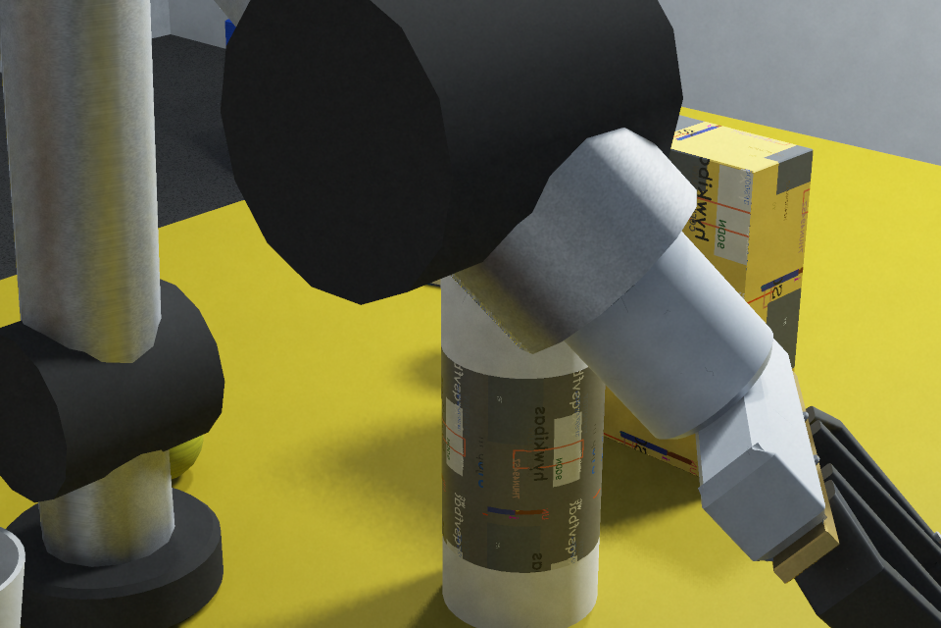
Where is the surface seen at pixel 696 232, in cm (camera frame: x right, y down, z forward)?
(13.8, -5.0, 101.8)

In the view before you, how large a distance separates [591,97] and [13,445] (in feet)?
1.66

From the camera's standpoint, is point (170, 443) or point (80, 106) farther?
point (170, 443)

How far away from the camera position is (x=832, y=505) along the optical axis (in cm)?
49.9

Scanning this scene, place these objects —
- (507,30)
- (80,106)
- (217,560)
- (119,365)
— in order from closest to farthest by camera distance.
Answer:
(507,30) < (80,106) < (119,365) < (217,560)

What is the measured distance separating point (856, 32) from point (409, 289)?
3064 mm

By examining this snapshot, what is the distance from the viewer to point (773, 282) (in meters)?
1.02

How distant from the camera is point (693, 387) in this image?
502mm

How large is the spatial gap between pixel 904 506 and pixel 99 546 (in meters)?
0.48

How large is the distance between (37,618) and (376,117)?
1.770 ft

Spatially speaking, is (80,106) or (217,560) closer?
(80,106)

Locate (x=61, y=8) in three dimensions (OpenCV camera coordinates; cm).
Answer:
(-19.1, -14.2, 77.9)

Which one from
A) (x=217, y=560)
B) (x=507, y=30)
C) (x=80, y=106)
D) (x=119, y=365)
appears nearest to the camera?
(x=507, y=30)

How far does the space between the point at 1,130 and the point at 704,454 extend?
148.25 inches

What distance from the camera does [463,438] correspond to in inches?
34.61

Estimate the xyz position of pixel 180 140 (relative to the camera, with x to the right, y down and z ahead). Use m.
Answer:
(-0.686, -0.410, 3.960)

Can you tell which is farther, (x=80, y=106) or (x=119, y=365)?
(x=119, y=365)

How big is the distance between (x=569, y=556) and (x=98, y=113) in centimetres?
33.9

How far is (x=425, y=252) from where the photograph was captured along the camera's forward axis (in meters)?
0.46

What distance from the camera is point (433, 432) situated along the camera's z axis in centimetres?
113.2

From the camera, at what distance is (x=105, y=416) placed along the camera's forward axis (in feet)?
2.82

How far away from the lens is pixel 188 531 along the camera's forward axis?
94.5 centimetres

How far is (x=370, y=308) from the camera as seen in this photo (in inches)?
52.28
